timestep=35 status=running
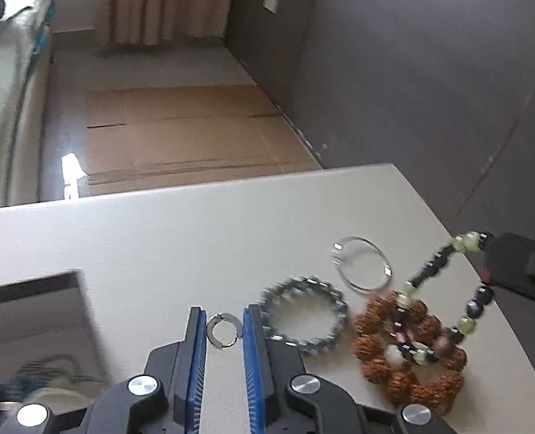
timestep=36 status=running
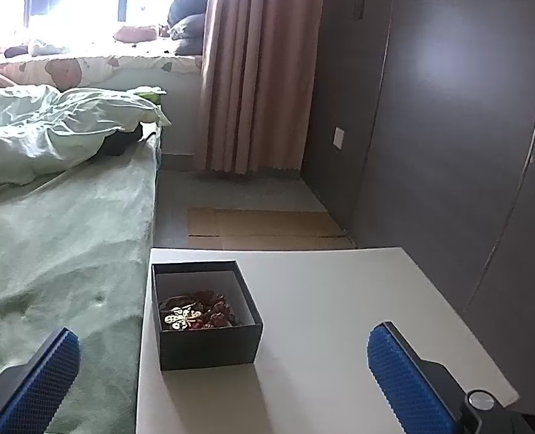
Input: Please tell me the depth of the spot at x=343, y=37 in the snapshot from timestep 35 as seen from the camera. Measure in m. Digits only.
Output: 0.923
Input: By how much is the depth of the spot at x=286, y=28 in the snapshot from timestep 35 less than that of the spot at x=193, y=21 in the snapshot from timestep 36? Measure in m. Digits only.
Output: 0.539
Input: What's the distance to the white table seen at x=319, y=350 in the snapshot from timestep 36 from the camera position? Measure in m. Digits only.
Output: 0.406
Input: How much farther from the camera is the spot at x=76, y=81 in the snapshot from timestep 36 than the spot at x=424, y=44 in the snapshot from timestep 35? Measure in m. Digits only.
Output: 0.931
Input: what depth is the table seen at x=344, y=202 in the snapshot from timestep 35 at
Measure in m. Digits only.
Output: 0.342
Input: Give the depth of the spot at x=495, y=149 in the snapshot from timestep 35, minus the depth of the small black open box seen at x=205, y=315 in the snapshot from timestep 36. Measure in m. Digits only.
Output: 0.206
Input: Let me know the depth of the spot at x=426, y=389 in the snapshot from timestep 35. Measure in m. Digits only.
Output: 0.210
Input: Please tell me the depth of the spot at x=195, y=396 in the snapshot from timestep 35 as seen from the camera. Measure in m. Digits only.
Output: 0.077
